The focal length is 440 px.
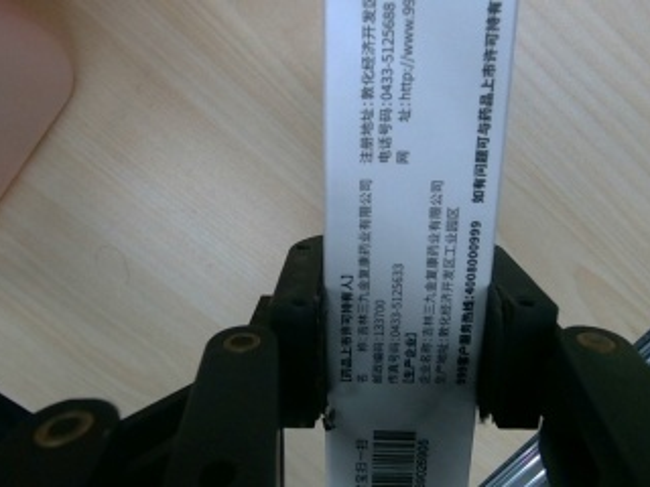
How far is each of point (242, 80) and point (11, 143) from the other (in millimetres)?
98

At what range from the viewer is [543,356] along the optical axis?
0.250 ft

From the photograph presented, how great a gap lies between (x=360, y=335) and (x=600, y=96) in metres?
0.189

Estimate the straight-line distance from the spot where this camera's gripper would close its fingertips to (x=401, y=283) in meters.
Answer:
0.027

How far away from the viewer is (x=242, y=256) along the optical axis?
0.224m

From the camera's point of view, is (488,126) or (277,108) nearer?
(488,126)

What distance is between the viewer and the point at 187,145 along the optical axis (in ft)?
0.694

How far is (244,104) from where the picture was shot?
0.206 m

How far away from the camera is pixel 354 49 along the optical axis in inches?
2.92

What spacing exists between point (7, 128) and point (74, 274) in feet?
0.259

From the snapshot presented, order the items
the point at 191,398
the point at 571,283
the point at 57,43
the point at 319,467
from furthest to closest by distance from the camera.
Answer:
the point at 319,467, the point at 571,283, the point at 57,43, the point at 191,398

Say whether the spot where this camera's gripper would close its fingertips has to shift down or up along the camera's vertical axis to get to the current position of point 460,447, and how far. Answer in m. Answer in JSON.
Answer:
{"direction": "down", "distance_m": 0.038}

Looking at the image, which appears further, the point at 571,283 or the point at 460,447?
the point at 571,283

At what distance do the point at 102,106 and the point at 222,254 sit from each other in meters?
0.087

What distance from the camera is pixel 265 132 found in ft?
0.686

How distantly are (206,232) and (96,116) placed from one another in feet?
0.236

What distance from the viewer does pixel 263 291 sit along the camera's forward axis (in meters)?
0.229

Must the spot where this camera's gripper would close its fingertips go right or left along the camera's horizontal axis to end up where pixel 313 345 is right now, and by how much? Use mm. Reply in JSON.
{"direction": "left", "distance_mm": 18}

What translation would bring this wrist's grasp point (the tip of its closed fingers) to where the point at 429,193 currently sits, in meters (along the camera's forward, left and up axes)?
(-0.032, -0.003, 0.016)

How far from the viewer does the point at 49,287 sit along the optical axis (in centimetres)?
23.1

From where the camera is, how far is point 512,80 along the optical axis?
20.0cm

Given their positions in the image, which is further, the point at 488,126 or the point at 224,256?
the point at 224,256

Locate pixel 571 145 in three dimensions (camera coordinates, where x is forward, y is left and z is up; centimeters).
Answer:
(20.6, -12.0, 4.8)

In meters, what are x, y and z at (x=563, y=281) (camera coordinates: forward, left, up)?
(0.223, -0.125, -0.020)

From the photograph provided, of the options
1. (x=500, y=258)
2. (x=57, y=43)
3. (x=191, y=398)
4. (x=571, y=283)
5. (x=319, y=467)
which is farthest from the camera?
(x=319, y=467)

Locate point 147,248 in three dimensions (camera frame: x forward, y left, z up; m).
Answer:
(0.225, 0.088, -0.003)

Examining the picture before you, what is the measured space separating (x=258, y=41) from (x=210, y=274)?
0.114m
